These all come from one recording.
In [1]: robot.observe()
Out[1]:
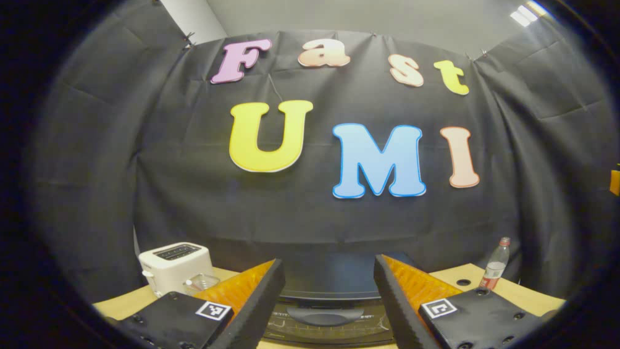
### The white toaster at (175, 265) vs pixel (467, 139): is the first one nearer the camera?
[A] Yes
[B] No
A

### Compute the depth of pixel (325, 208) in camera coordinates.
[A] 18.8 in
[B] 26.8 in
B

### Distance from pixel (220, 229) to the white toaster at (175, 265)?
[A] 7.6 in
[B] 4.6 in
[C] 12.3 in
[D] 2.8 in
C

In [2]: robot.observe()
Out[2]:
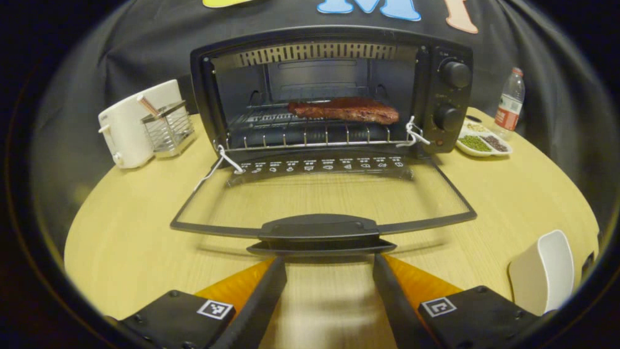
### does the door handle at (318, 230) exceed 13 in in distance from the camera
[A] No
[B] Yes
A

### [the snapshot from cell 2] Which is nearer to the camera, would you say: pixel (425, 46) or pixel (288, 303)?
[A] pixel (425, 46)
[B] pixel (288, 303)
B

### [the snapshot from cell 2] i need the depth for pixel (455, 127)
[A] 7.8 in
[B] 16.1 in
A

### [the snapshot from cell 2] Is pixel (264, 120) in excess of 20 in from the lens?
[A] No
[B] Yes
A

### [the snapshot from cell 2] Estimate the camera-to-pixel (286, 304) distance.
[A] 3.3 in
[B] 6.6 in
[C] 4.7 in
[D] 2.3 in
C

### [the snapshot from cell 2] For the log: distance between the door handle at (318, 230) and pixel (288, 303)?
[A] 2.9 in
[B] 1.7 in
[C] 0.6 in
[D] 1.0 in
A

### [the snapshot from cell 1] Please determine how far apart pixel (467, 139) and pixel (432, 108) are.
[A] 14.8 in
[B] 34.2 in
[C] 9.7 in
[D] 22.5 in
C

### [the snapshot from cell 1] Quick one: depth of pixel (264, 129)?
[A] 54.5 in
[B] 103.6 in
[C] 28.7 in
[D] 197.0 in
C

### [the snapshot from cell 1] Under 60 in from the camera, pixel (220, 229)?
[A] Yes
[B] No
A

